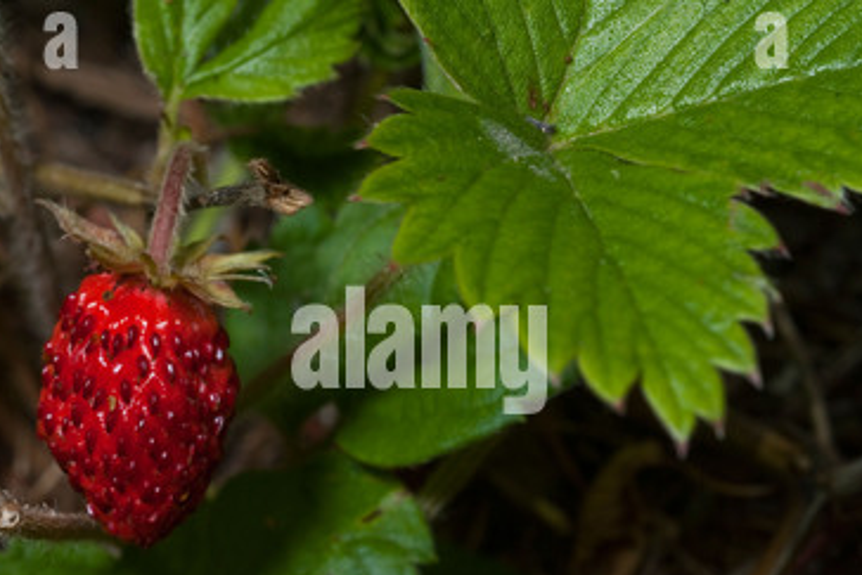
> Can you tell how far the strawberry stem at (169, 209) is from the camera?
approx. 10.8 cm
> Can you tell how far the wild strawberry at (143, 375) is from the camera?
approx. 10.6 cm
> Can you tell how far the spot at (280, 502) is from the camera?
approx. 12.1 cm
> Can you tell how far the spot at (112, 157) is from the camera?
approx. 17.0 cm
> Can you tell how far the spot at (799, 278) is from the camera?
approx. 15.7 cm
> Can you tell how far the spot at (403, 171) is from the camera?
approx. 10.2 cm
